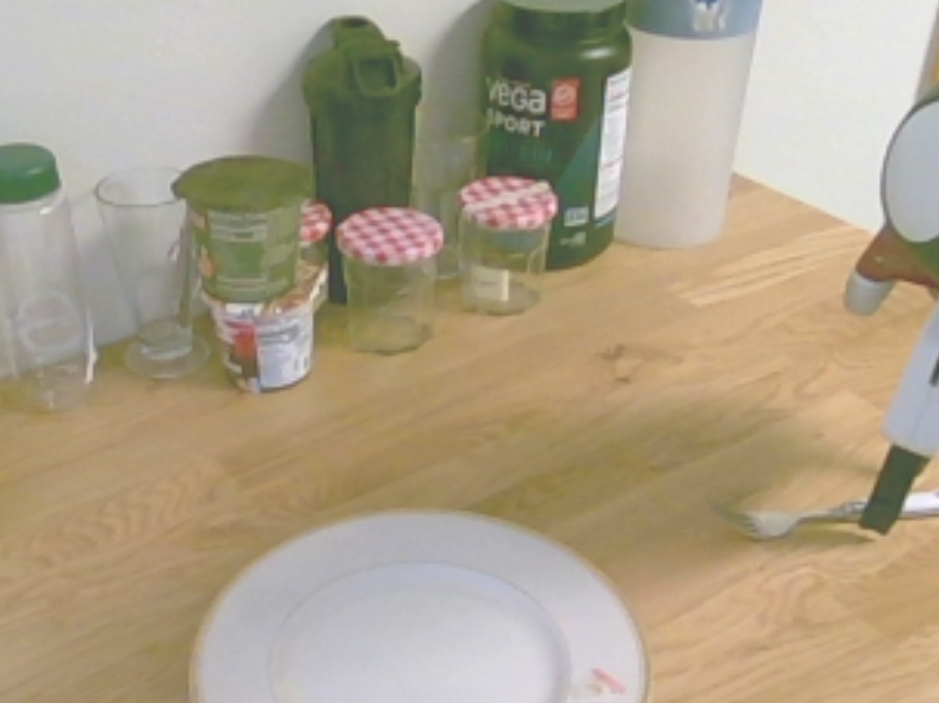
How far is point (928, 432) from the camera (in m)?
0.675
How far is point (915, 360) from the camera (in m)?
0.664
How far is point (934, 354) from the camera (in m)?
0.658
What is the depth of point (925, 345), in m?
0.660
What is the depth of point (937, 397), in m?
0.664
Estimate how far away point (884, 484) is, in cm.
75.7
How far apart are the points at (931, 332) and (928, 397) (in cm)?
3.6
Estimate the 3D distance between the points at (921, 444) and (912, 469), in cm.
6.1
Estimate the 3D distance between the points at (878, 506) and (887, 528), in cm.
1.8
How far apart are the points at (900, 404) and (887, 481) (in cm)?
9.2
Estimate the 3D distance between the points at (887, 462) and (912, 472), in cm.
1.5
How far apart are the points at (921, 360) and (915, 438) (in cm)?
4.6
